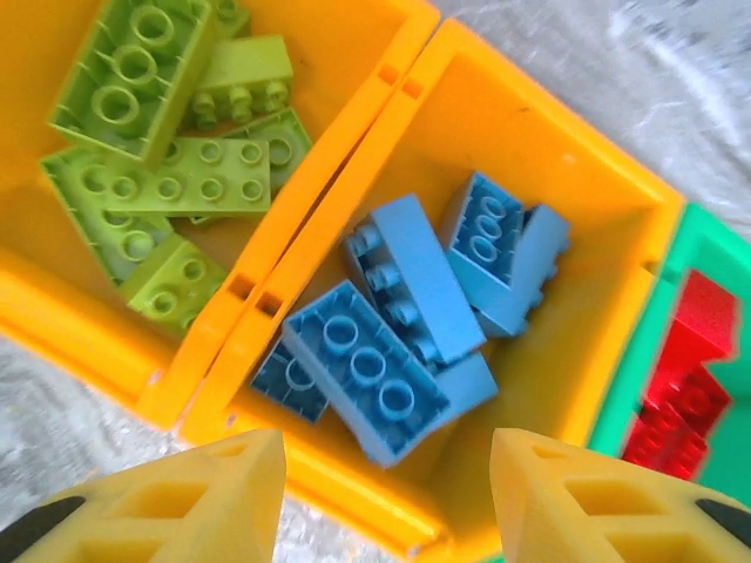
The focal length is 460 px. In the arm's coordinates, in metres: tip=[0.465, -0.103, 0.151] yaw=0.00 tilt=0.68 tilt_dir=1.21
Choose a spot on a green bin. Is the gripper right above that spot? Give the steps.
Green bin: at (692, 235)
Going straight down, the gripper lands at: (318, 411)
Offset right in the picture ≈ 0.139 m
Offset up in the picture ≈ 0.069 m
Picture right, in the arm's axes = (cos(yaw), sin(yaw)) = (cos(0.00), sin(0.00)) = (1.000, 0.000)
Picture up, in the arm's axes = (-sin(yaw), cos(yaw)) = (0.000, 1.000)
Move = offset right × picture right + offset up × picture up = 0.139 × (1.000, 0.000) + 0.069 × (0.000, 1.000) = (0.139, 0.069) m
Target = tip + move = (0.465, -0.103) + (0.139, 0.069) = (0.604, -0.034) m
Length of the move = √(0.139² + 0.069²) = 0.155 m
Lined up (within 0.02 m)? 0.155 ≥ 0.02, so no
